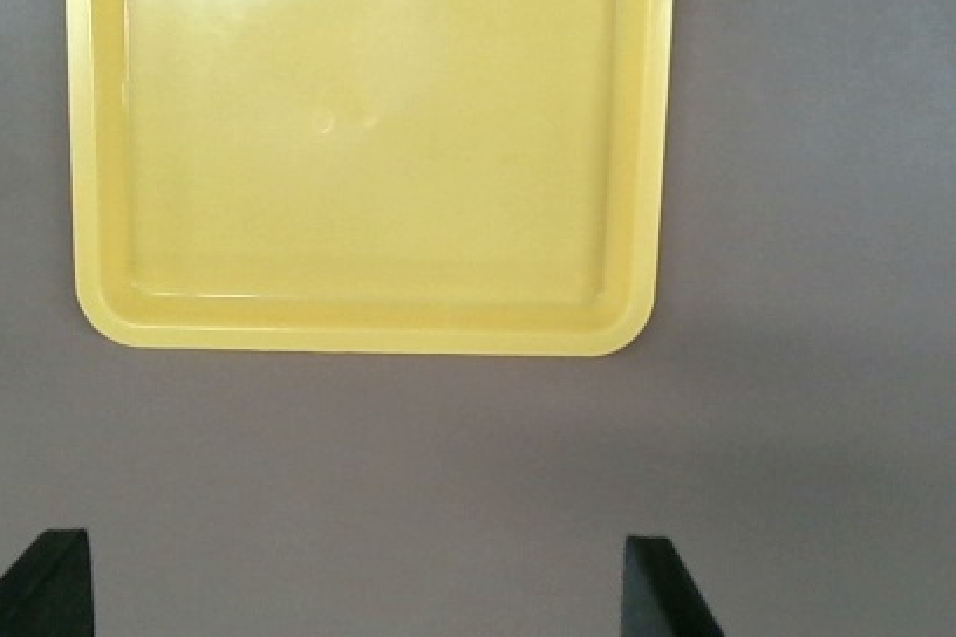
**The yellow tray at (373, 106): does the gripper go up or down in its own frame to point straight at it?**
up

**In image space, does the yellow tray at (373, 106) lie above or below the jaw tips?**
above

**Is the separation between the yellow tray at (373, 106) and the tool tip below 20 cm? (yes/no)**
no

